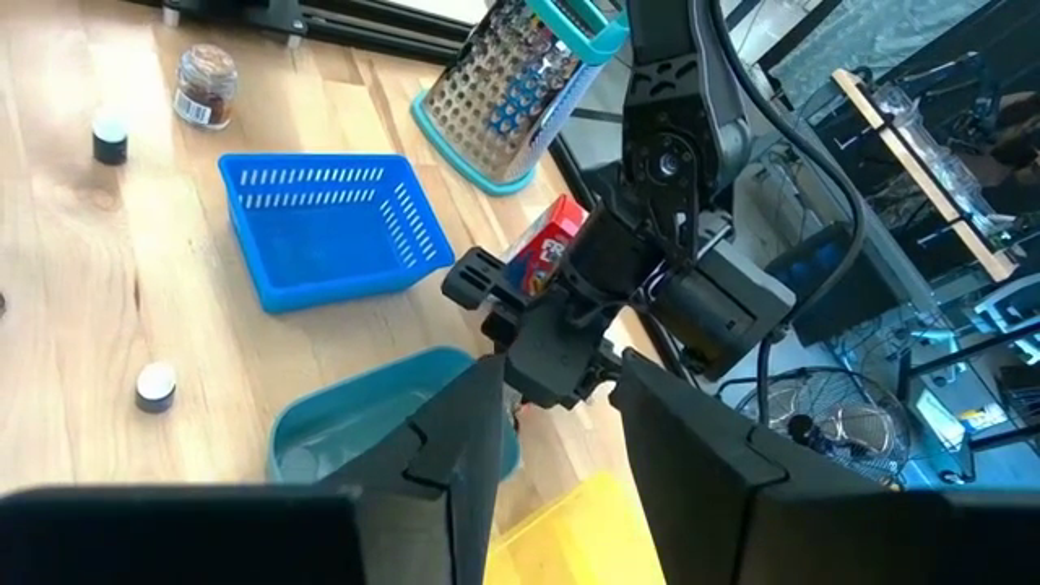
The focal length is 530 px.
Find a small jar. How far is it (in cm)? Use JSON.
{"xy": [207, 73], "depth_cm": 39.4}
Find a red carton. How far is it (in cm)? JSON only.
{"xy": [537, 251], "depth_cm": 45.1}
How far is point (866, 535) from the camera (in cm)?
4.2
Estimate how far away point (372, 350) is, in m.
0.42
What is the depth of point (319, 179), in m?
0.42
